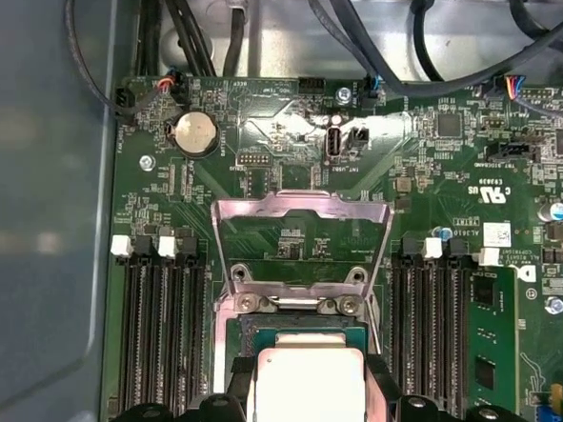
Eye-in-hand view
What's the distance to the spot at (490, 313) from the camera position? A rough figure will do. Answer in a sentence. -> The camera depth at the spot at (490, 313) is 15 cm.
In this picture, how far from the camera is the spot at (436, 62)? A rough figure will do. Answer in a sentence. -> Judging by eye, the spot at (436, 62) is 20 cm from the camera.
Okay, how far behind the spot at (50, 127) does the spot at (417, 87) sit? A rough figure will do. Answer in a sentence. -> The spot at (417, 87) is farther from the camera than the spot at (50, 127) by 4 cm.
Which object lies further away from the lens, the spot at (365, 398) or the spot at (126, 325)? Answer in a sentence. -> From the camera's viewpoint, the farther of the spot at (365, 398) and the spot at (126, 325) is the spot at (126, 325).
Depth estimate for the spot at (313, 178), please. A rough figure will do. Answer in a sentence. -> The spot at (313, 178) is at a depth of 18 cm.
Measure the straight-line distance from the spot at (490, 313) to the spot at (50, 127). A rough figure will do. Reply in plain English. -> Straight-line distance, the spot at (490, 313) to the spot at (50, 127): 19 cm.
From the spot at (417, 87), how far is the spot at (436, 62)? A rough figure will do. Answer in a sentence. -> Between the spot at (417, 87) and the spot at (436, 62), the distance is 4 cm.
